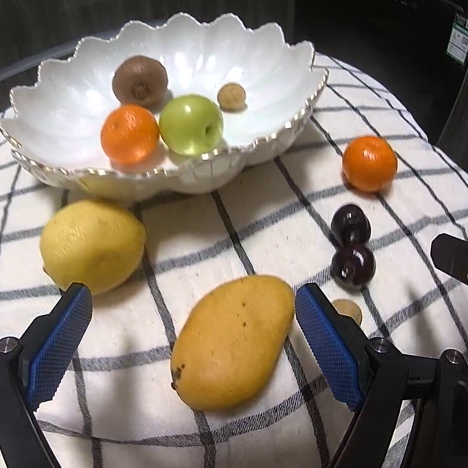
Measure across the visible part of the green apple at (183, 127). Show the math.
Actual size ≈ 4.8 cm
Endpoints: (159, 132), (223, 120)
Size in pixels = √((223 − 159)² + (132 − 120)²) = 65 px
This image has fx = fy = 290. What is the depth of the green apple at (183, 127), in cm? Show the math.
Distance = focal length × actual size ÷ size in pixels = 290 × 4.8 ÷ 65 = 21.4 cm
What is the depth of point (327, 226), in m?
0.187
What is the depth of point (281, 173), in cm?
22.2
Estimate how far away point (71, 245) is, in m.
0.136
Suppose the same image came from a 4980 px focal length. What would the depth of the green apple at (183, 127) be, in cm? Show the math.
Distance = focal length × actual size ÷ size in pixels = 4980 × 4.8 ÷ 65 = 367.8 cm
